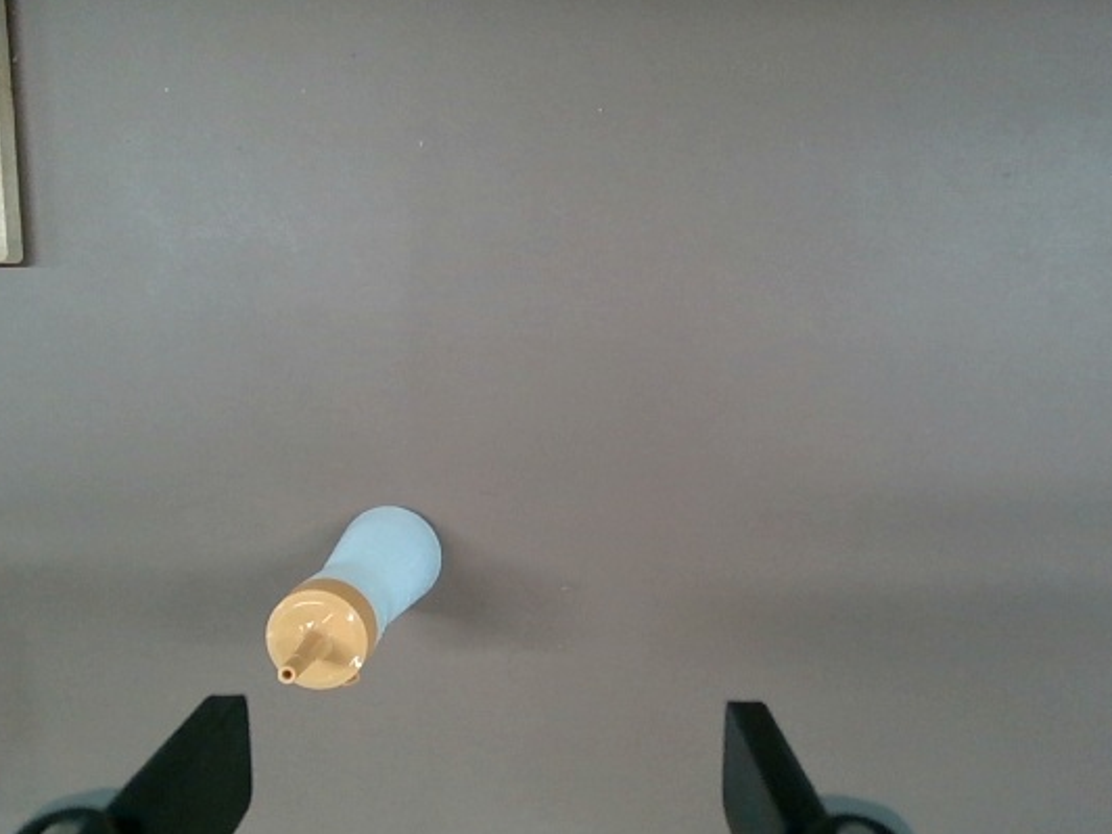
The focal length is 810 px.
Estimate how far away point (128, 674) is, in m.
0.585
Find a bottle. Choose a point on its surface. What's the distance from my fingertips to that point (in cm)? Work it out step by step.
Where the fingertips would meet: pixel (493, 718), depth ≈ 16.4 cm
Bottle: pixel (325, 628), depth ≈ 40.3 cm
Forward = object depth - fingertip depth = 40.3 - 16.4 = 23.9 cm
Right of the fingertips ≈ -10.0 cm
Down from the fingertips ≈ 4.2 cm
Straight-line distance = sqrt(forward^2 + right^2 + down^2) = sqrt(23.9^2 + (-10.0)^2 + 4.2^2) = 26.2 cm
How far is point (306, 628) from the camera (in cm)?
40.3
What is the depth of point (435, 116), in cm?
52.4
